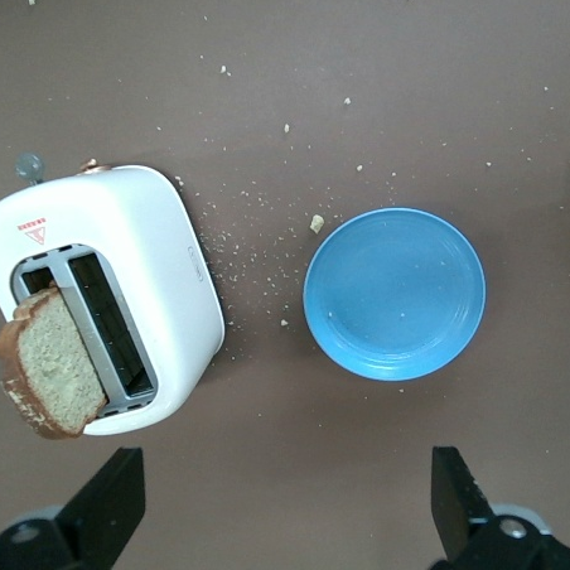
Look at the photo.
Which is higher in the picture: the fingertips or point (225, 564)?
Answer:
The fingertips are higher in the picture.
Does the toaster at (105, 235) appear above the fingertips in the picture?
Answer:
Yes.
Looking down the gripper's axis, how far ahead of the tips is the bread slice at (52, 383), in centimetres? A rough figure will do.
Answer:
About 19 centimetres, forward only.
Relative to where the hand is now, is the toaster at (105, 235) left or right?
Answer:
Left!
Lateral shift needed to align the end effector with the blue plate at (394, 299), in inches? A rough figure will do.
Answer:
Approximately 4 inches to the right.
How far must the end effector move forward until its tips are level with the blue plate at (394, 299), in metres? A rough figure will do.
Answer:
About 0.39 metres along the axis.
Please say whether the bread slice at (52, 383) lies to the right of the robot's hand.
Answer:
no
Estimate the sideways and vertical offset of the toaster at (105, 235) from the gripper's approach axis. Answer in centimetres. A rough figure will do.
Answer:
To line the gripper up with the toaster at (105, 235) in its own frame, it should move 16 centimetres to the left and 7 centimetres up.
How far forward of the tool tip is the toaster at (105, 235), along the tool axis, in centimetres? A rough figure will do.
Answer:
Around 22 centimetres to go.
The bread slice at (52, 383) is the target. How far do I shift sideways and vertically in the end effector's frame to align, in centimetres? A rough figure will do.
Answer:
Move 19 centimetres to the left and 4 centimetres down.
